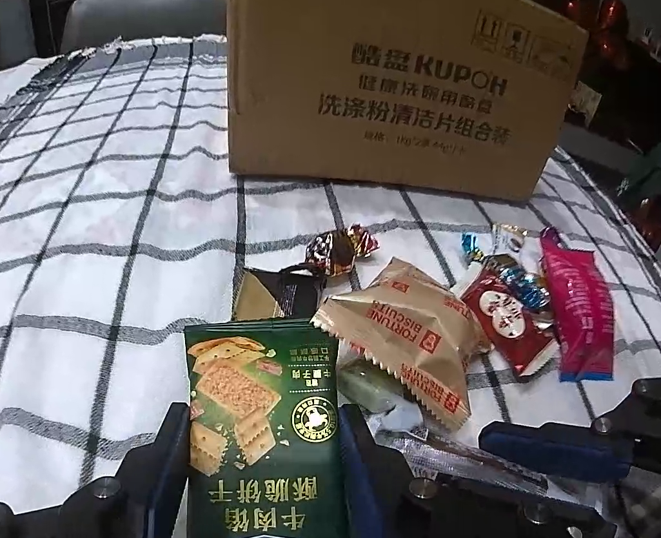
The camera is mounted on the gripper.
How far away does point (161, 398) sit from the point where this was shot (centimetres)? ~13.6cm
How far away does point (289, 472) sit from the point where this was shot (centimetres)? ~9.7cm
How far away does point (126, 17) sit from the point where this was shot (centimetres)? ~57.5cm
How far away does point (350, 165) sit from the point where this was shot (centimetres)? ~25.2cm
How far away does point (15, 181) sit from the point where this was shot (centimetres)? ~22.8cm
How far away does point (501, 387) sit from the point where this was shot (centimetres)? ~16.8cm
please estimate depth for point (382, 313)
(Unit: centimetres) ~14.0cm
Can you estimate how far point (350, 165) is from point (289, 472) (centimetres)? ~19.8cm
